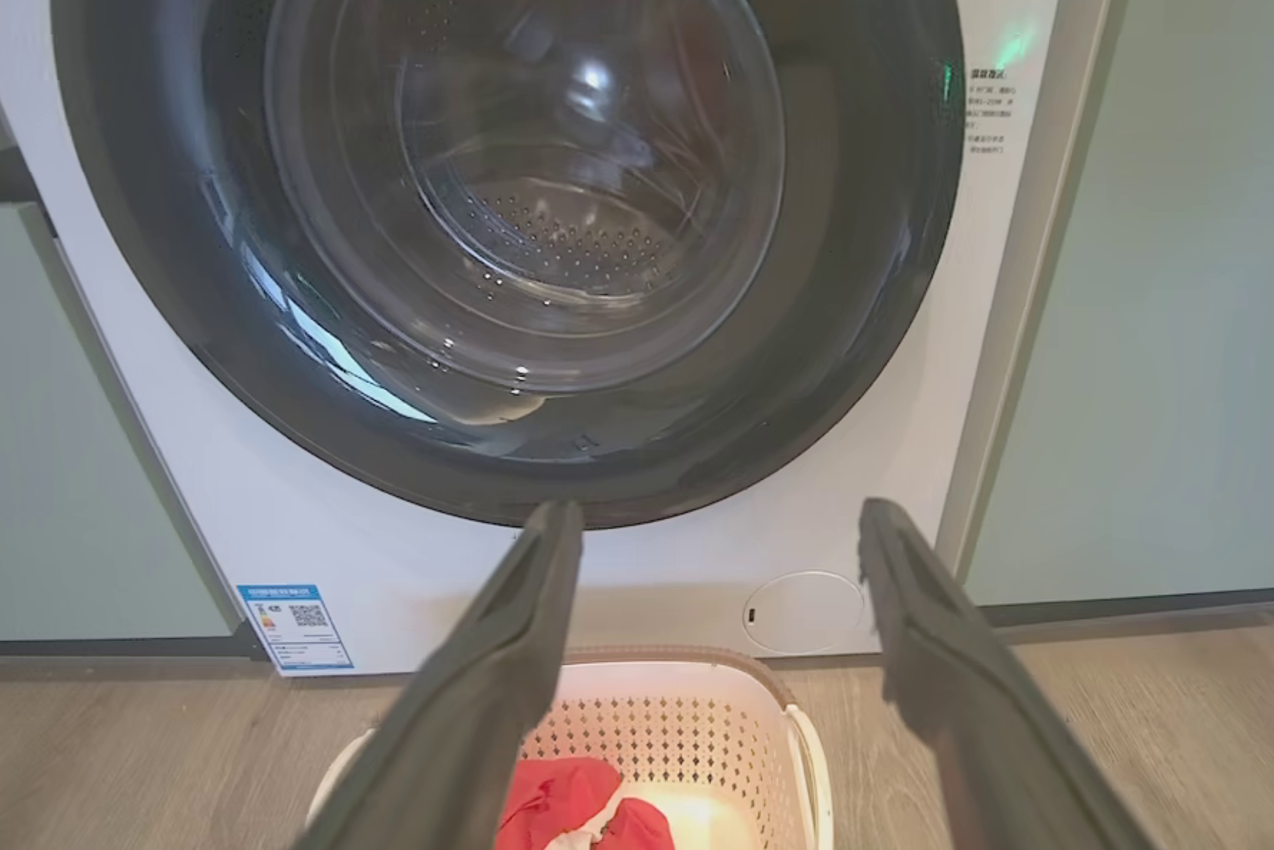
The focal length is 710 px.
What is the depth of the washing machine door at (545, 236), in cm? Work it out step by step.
Physical span ≈ 47.8 cm
Opposite edges: (115, 236), (946, 236)
Span in pixels = 946 - 115 = 831 px
Depth = focal length · physical span / span in pixels = 710 · 47.8 / 831 = 40.8 cm
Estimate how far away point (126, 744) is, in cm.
62.7
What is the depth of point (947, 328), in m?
0.493
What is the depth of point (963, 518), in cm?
61.4
